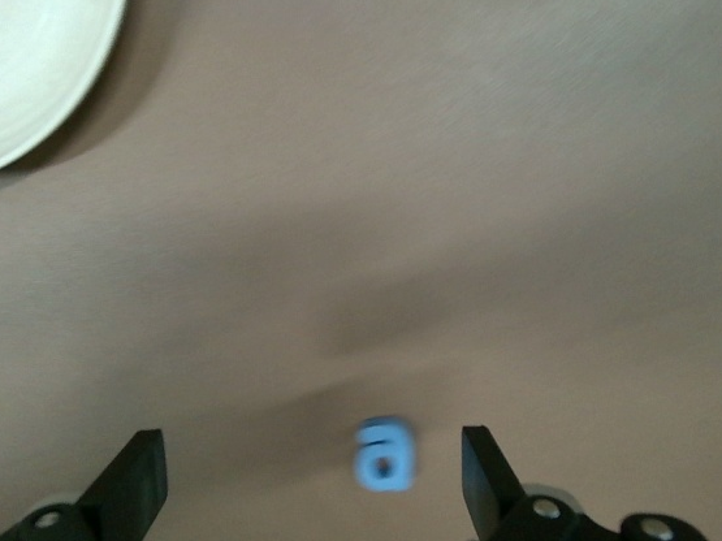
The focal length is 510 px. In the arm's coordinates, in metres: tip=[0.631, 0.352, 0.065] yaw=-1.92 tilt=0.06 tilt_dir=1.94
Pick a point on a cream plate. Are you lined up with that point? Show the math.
Cream plate: pixel (25, 12)
Where the gripper would land: (329, 360)
Error right in the picture: about -0.120 m
Error up in the picture: about 0.150 m
Picture right, in the arm's axes = (cos(yaw), sin(yaw)) = (cos(-1.92), sin(-1.92)) = (-0.342, -0.940)
Picture up, in the arm's axes = (-sin(yaw), cos(yaw)) = (0.940, -0.342)
Move = error right * picture right + error up * picture up = -0.120 * (-0.342, -0.940) + 0.150 * (0.940, -0.342) = (0.182, 0.061) m
Goal = tip + move = (0.631, 0.352) + (0.182, 0.061) = (0.813, 0.413) m
Distance to move = sqrt(0.182^2 + 0.061^2) = 0.192 m
Lined up (within 0.02 m)? 0.192 >= 0.02, so no
